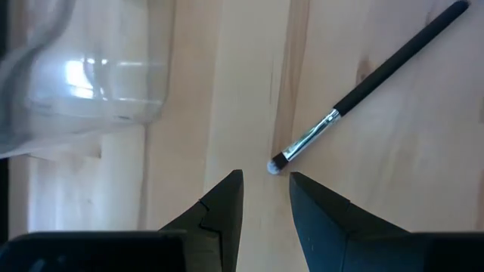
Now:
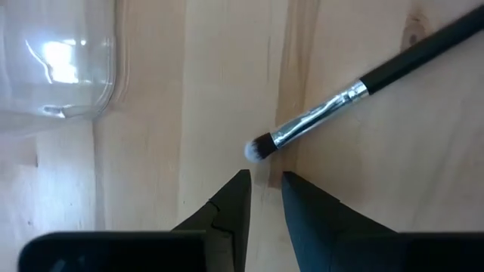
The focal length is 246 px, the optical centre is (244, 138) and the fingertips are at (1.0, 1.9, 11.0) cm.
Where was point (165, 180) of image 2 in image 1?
[195, 175]
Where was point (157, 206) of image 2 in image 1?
[187, 198]
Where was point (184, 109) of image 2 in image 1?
[211, 122]
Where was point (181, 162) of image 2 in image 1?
[207, 162]
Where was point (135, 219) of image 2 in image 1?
[170, 205]
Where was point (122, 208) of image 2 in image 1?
[162, 197]
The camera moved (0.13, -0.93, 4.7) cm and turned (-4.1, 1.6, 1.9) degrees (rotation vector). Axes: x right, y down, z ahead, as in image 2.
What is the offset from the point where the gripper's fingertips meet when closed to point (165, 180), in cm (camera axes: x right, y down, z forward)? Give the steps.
Match in image 1: (195, 175)
Lens distortion: small
Corrected for the turn = (195, 175) rotated by (4.1, -1.6, -1.9) degrees = (189, 159)
Disparity in x = 189 - 165 = 24 px
Pixels from centre = 189 - 244 = -55 px
Depth = (focal length * move right - pixels from centre * move ahead) / disparity = (246 * 0.13 - (-55) * 4.7) / 24 = (31.98 - (-258.5)) / 24 = 290.48 / 24 = 12.1 cm
Right of the camera = (x - centre x) * depth / focal length = (165 - 244) * 12.1 / 246 = -3.9 cm
Down from the camera = (y - centre y) * depth / focal length = (180 - 138) * 12.1 / 246 = 2.1 cm
From the fingertips = (right, down, depth) - fingertips = (-3.9, 2.1, 12.1) - (1.0, 1.9, 11.0) = (-4.9, 0.2, 1.1) cm
If I closed now, would that point be between the fingertips? maybe
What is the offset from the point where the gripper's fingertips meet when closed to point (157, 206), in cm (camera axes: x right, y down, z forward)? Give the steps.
Match in image 1: (187, 198)
Lens distortion: small
Corrected for the turn = (187, 198) rotated by (4.1, -1.6, -1.9) degrees = (182, 182)
Disparity in x = 182 - 157 = 25 px
Pixels from centre = 182 - 244 = -62 px
Depth = (focal length * move right - pixels from centre * move ahead) / disparity = (246 * 0.13 - (-62) * 4.7) / 25 = (31.98 - (-291.4)) / 25 = 323.38 / 25 = 12.9 cm
Right of the camera = (x - centre x) * depth / focal length = (157 - 244) * 12.9 / 246 = -4.6 cm
Down from the camera = (y - centre y) * depth / focal length = (206 - 138) * 12.9 / 246 = 3.6 cm
From the fingertips = (right, down, depth) - fingertips = (-4.6, 3.6, 12.9) - (1.0, 1.9, 11.0) = (-5.6, 1.7, 1.9) cm
If I closed now, would that point be between the fingertips? no
